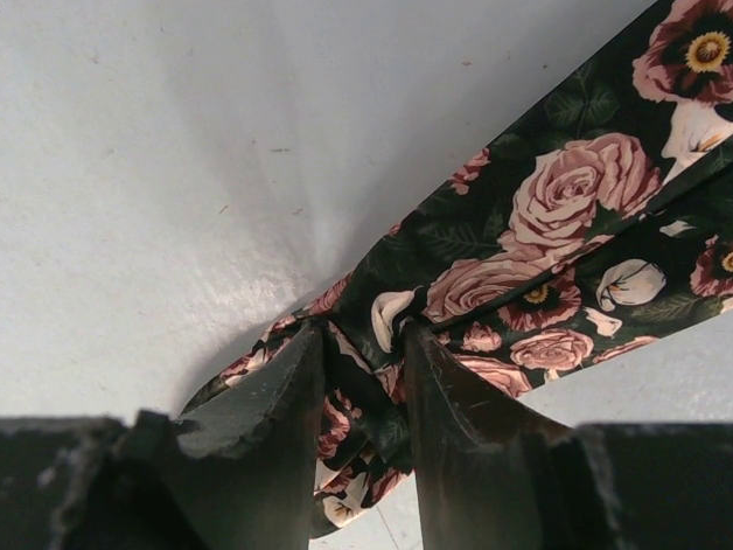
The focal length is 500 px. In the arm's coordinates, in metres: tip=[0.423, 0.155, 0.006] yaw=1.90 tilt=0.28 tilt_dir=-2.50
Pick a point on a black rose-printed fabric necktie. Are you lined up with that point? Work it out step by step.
Black rose-printed fabric necktie: at (654, 200)
Where the gripper would land: (362, 330)
Error right in the image ≈ 0.066 m
Error up in the image ≈ 0.049 m
Image right, in the arm's axes = (cos(yaw), sin(yaw)) = (cos(1.90), sin(1.90)) = (-0.323, 0.946)
Image up, in the arm's axes = (-sin(yaw), cos(yaw)) = (-0.946, -0.323)
Move = error right * image right + error up * image up = 0.066 * (-0.323, 0.946) + 0.049 * (-0.946, -0.323) = (-0.068, 0.047) m
Target = tip + move = (0.423, 0.155) + (-0.068, 0.047) = (0.355, 0.202) m
Distance to move = sqrt((-0.068)^2 + 0.047^2) = 0.083 m
Lined up (within 0.02 m)? 0.083 >= 0.02, so no
